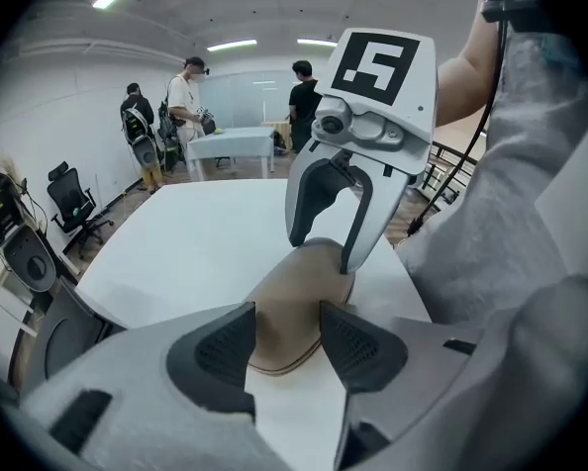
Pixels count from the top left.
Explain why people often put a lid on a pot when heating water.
A lid traps heat and steam, so the water boils sooner and less energy is wasted.
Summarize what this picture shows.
Two grippers hold a tan, rounded object over a white table in a room where several people stand in the background.
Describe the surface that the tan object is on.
It is on a plain white tabletop.
What's the spatial distance between pixel 241,342 and the point at pixel 294,296 in centimeters? Leave out the unit.
4.7
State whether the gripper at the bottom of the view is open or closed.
Its jaws are partly open, with a tan object between them.
